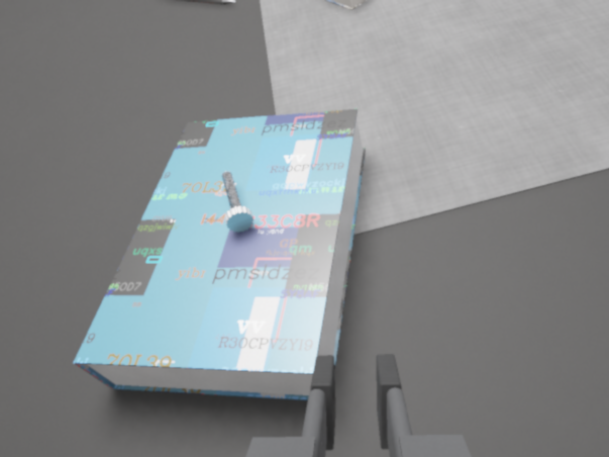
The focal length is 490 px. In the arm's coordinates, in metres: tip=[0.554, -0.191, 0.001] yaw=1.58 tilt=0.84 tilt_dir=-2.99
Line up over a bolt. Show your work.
Bolt: at (236, 214)
Spot straight below the gripper: (381, 440)
Offset right in the picture ≈ -0.062 m
Offset up in the picture ≈ 0.102 m
Picture right, in the arm's axes = (cos(yaw), sin(yaw)) = (cos(1.58), sin(1.58)) = (-0.009, 1.000)
Picture up, in the arm's axes = (-sin(yaw), cos(yaw)) = (-1.000, -0.009)
Move = offset right · picture right + offset up · picture up = -0.062 · (-0.009, 1.000) + 0.102 · (-1.000, -0.009) = (-0.101, -0.063) m
New position = tip + move = (0.554, -0.191) + (-0.101, -0.063) = (0.453, -0.254) m
Length of the move = √((-0.101)² + (-0.063)²) = 0.119 m
Lined up before moving (within 0.02 m)? 0.119 ≥ 0.02, so no
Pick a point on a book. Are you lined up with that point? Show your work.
Book: at (230, 283)
Spot straight below the gripper: (381, 440)
Offset right in the picture ≈ -0.065 m
Offset up in the picture ≈ 0.069 m
Picture right, in the arm's axes = (cos(yaw), sin(yaw)) = (cos(1.58), sin(1.58)) = (-0.009, 1.000)
Picture up, in the arm's axes = (-sin(yaw), cos(yaw)) = (-1.000, -0.009)
Move = offset right · picture right + offset up · picture up = -0.065 · (-0.009, 1.000) + 0.069 · (-1.000, -0.009) = (-0.068, -0.066) m
New position = tip + move = (0.554, -0.191) + (-0.068, -0.066) = (0.486, -0.257) m
Length of the move = √((-0.068)² + (-0.066)²) = 0.095 m
Lined up (within 0.02 m)? 0.095 ≥ 0.02, so no
